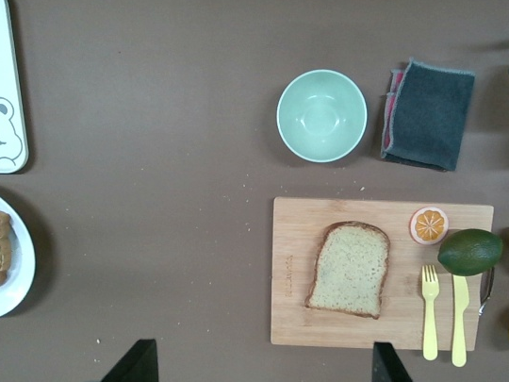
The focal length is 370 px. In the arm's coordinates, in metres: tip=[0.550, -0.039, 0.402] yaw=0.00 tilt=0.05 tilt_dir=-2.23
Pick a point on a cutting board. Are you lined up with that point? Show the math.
Cutting board: at (302, 220)
Where the gripper would land: (290, 216)
Offset right in the picture: about 0.017 m
Offset up in the picture: about -0.006 m
Picture right, in the arm's axes = (cos(yaw), sin(yaw)) = (cos(0.00), sin(0.00)) = (1.000, 0.000)
Picture up, in the arm's axes = (-sin(yaw), cos(yaw)) = (0.000, 1.000)
Move = offset right * picture right + offset up * picture up = 0.017 * (1.000, 0.000) + (-0.006) * (0.000, 1.000) = (0.017, -0.006) m
Goal = tip + move = (0.550, -0.039) + (0.017, -0.006) = (0.567, -0.045) m
Length of the move = sqrt(0.017^2 + (-0.006)^2) = 0.018 m
Lined up (within 0.02 m)? 0.018 < 0.02, so yes
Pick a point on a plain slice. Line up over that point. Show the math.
Plain slice: at (352, 263)
Where the gripper would land: (290, 216)
Offset right in the picture: about 0.091 m
Offset up in the picture: about -0.069 m
Picture right, in the arm's axes = (cos(yaw), sin(yaw)) = (cos(0.00), sin(0.00)) = (1.000, 0.000)
Picture up, in the arm's axes = (-sin(yaw), cos(yaw)) = (0.000, 1.000)
Move = offset right * picture right + offset up * picture up = 0.091 * (1.000, 0.000) + (-0.069) * (0.000, 1.000) = (0.091, -0.069) m
Goal = tip + move = (0.550, -0.039) + (0.091, -0.069) = (0.641, -0.108) m
Length of the move = sqrt(0.091^2 + (-0.069)^2) = 0.114 m
Already lined up (within 0.02 m)? 0.114 >= 0.02, so no
